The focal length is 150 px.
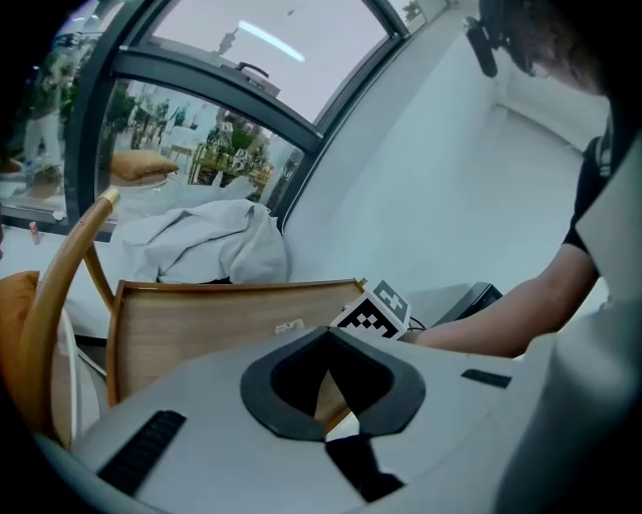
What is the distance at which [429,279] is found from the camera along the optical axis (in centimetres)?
105.1

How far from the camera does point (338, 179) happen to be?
0.516 m

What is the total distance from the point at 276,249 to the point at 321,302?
243 millimetres

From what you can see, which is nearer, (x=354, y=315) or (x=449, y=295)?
(x=354, y=315)

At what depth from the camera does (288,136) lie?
494mm

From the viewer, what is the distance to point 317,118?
0.504m

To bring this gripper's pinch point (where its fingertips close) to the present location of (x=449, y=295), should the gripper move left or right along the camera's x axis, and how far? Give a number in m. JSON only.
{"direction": "right", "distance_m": 0.970}

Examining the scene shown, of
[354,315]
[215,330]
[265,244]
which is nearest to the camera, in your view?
[354,315]

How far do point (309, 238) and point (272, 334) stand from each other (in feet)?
1.324

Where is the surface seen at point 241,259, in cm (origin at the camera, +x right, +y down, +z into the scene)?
(-24.9, 1.2, 43.1)

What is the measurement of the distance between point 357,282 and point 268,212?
0.417m

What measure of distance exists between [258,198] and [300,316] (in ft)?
2.492

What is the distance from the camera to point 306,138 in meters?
0.524

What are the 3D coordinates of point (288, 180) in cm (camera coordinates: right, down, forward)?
(-17.0, -37.3, 69.7)

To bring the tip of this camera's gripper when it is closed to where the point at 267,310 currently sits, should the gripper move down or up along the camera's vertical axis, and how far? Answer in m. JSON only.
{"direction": "down", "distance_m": 0.057}

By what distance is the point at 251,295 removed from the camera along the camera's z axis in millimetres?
284

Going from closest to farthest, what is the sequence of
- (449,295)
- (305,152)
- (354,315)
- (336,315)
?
1. (354,315)
2. (336,315)
3. (305,152)
4. (449,295)

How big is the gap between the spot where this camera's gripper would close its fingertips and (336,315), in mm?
299

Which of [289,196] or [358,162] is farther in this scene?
[289,196]

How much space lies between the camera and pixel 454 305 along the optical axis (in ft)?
2.987

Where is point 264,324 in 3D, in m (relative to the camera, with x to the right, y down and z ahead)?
(-0.108, 0.129, 0.257)

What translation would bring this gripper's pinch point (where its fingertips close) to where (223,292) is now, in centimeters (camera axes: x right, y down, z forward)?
(-19.3, 1.6, 13.9)

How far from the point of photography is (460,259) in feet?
2.943

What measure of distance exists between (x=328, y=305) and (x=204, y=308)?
291mm

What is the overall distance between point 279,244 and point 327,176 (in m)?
0.323

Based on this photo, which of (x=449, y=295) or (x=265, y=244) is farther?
(x=449, y=295)

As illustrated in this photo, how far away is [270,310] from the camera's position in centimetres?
28.7
